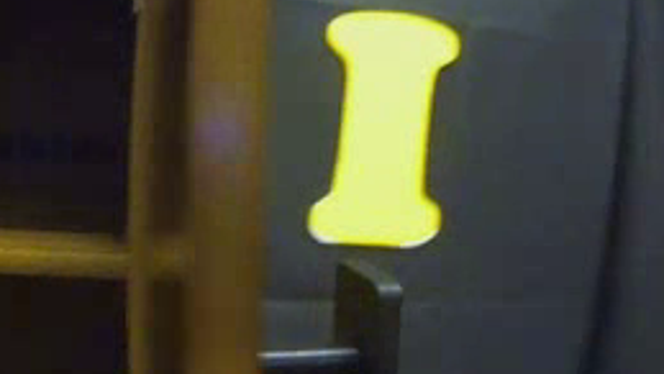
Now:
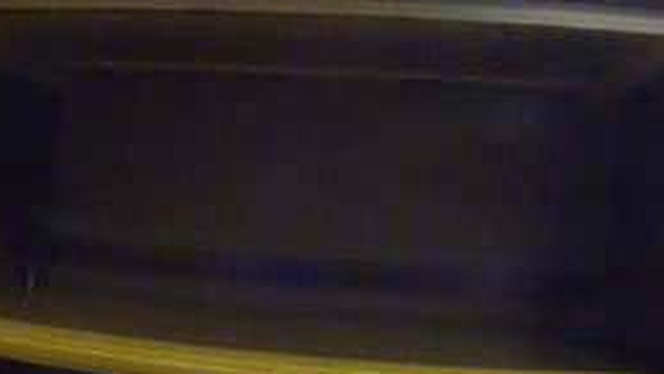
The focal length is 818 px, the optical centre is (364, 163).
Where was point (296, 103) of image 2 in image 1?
out of view
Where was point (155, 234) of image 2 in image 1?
out of view
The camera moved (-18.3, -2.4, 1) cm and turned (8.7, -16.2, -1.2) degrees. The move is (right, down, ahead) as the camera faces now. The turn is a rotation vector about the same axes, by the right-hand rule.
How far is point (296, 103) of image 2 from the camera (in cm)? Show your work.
Same point in image 1: out of view, so can't triangulate
Estimated depth ~ 81.7 cm
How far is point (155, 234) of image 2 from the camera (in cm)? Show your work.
Same point in image 1: out of view, so can't triangulate
Estimated depth ~ 80.5 cm
